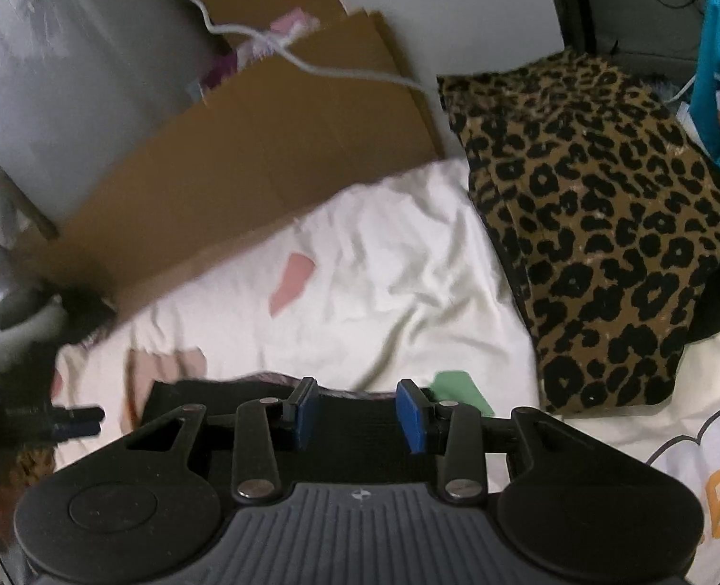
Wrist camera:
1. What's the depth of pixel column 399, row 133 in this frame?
0.395 m
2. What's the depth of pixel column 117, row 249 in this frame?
0.594 m
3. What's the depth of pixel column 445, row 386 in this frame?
0.241 m
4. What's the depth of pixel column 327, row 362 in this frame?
0.304 m
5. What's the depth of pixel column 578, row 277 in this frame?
0.188 m
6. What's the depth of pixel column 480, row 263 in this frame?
0.284 m
